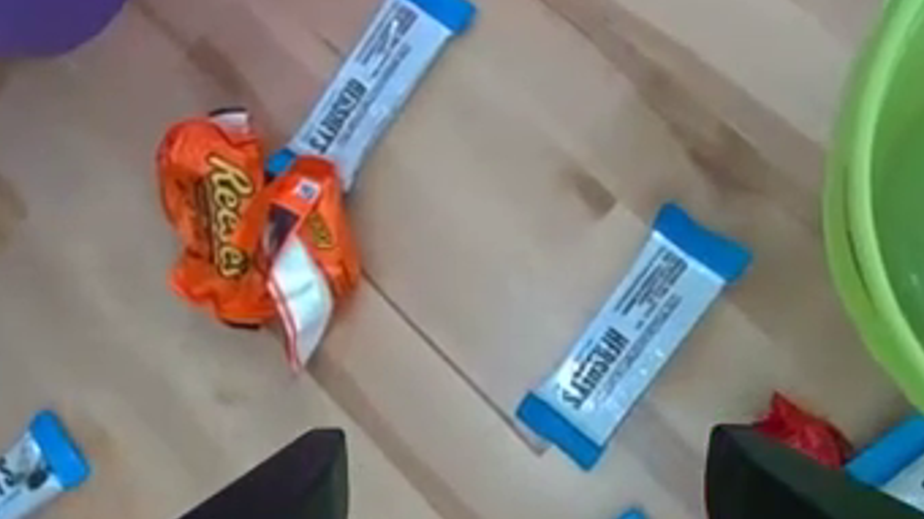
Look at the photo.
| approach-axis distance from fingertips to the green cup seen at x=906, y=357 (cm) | 7.5 |
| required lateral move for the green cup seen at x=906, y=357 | right |
